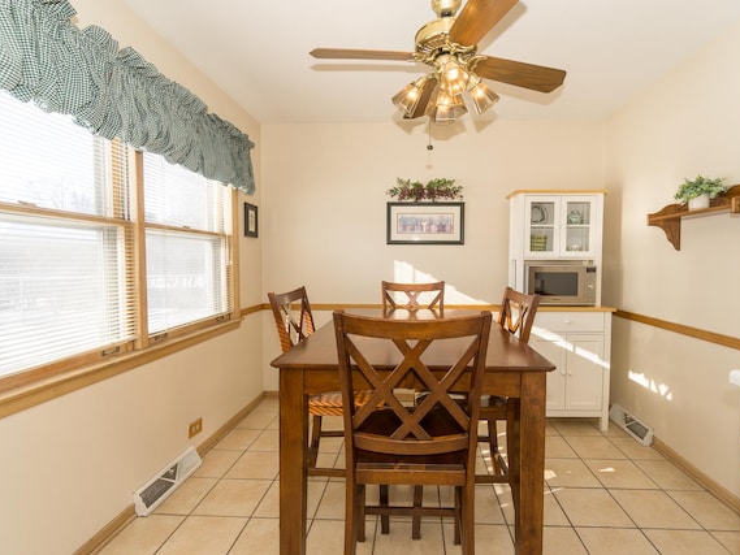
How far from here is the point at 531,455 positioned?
56.9 inches

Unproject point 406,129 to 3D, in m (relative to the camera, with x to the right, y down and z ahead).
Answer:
(0.33, -1.35, 3.57)

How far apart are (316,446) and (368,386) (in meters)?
0.71

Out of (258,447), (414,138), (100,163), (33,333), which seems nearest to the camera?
(33,333)

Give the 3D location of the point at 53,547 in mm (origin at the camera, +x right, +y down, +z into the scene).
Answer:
(-1234, 1058, 1589)

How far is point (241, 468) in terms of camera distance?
2.48 meters

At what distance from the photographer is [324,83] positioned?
2839 millimetres

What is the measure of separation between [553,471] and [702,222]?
172 cm

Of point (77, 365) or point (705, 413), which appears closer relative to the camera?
point (77, 365)

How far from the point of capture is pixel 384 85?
2839 millimetres

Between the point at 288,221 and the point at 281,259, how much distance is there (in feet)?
1.17

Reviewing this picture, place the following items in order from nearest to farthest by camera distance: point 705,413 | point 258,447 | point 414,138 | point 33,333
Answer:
1. point 33,333
2. point 705,413
3. point 258,447
4. point 414,138

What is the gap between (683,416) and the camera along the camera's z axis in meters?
2.39

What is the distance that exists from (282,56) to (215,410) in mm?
2414

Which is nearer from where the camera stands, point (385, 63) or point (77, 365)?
point (77, 365)

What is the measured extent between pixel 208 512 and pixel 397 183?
280 cm

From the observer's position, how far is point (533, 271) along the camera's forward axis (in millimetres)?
3077

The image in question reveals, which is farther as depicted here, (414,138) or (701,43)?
(414,138)

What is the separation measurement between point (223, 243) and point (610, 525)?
2978 mm

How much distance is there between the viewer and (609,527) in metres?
1.88

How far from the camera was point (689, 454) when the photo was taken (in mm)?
2329

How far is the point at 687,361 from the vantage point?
2.35 metres

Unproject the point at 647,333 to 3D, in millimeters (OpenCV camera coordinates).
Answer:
(1988, 400, 2759)
